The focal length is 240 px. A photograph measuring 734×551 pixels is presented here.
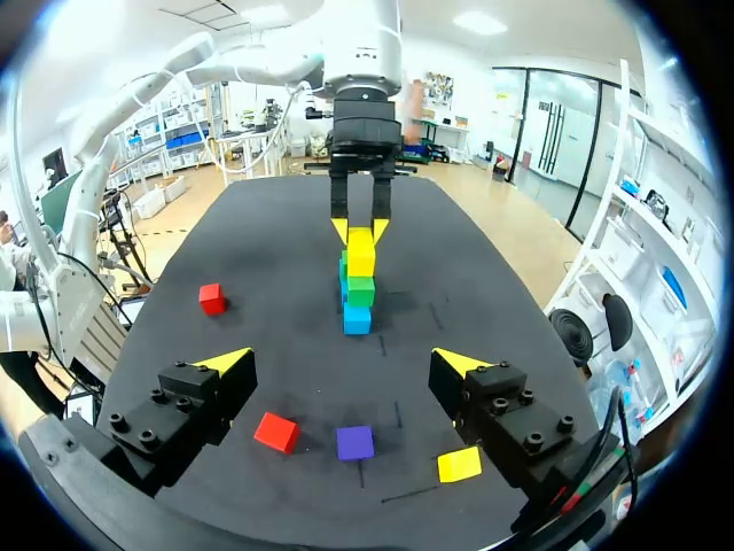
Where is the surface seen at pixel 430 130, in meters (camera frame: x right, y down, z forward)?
(1.386, -2.447, 3.647)

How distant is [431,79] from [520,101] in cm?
164.5

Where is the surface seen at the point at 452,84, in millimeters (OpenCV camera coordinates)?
(1823, -3355, 3198)

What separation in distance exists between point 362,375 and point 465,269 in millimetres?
267

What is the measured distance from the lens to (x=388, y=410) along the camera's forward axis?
0.218m

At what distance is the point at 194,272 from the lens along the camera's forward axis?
36.4 cm

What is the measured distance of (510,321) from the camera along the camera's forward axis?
0.307 m

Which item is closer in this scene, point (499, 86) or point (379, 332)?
point (379, 332)

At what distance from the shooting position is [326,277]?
37.3 centimetres

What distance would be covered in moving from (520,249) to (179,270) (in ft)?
7.797

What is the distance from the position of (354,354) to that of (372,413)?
7.6 centimetres

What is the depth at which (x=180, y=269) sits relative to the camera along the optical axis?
369 mm

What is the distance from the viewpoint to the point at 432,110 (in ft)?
11.678

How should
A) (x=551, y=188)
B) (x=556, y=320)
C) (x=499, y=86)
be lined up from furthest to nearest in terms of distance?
(x=499, y=86), (x=551, y=188), (x=556, y=320)

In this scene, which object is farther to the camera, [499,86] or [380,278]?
[499,86]

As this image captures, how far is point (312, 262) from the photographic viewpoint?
39.8cm

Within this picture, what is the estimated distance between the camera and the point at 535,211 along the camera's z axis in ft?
8.475

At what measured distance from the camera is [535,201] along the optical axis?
2.915 m

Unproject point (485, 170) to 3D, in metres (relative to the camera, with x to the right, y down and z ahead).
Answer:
(2.517, -1.849, 3.823)

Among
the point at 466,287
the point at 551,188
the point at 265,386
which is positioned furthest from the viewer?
the point at 551,188

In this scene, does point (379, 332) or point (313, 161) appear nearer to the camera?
point (379, 332)

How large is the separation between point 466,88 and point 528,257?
11.860ft

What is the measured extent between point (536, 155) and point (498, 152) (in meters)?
0.977
